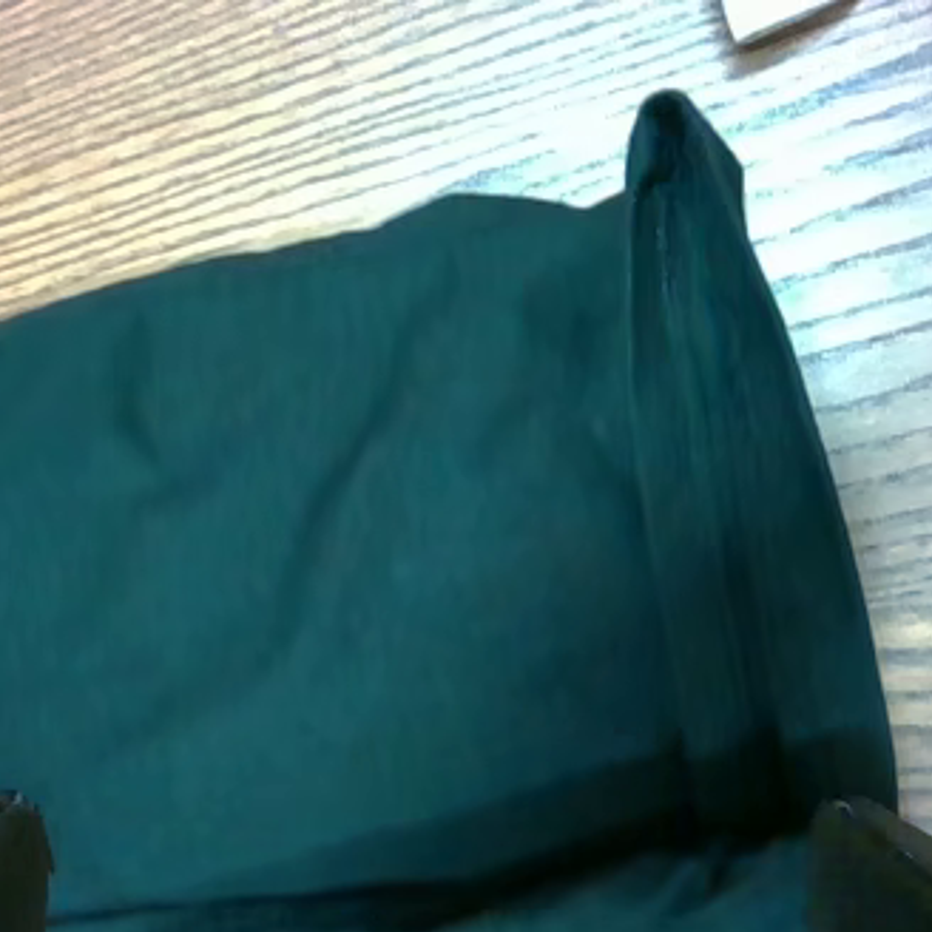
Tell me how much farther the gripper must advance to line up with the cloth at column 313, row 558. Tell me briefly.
Something like 143 millimetres.

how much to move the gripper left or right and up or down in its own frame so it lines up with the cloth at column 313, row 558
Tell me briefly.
Move 30 millimetres left and 42 millimetres down.

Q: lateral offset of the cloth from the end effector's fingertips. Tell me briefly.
Roughly 30 millimetres left.

